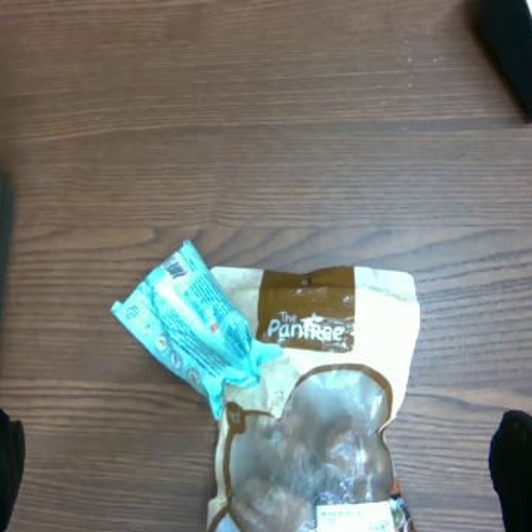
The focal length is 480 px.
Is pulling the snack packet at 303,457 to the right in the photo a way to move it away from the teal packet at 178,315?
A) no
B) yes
B
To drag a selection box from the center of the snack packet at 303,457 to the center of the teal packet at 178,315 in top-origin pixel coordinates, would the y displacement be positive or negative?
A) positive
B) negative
B
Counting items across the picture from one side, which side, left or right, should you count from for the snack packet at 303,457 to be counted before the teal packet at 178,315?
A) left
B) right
B
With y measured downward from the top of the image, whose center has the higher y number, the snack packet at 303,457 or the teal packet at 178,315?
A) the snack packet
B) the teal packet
A
